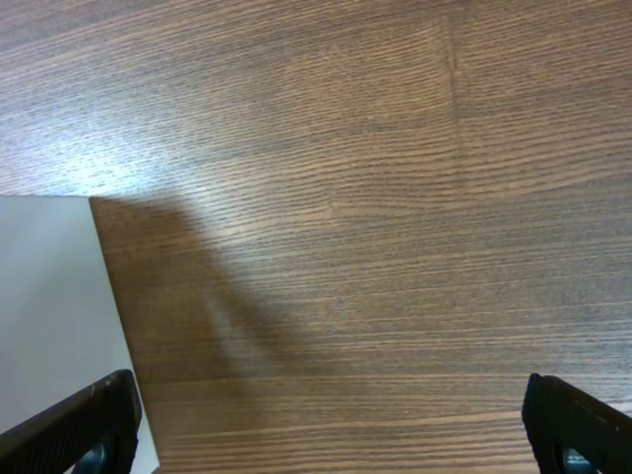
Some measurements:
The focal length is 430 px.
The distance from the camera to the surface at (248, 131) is 25.8 centimetres.
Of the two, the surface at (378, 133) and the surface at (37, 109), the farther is the surface at (37, 109).
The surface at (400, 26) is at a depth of 23.2 centimetres.
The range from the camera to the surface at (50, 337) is 23.3 centimetres.
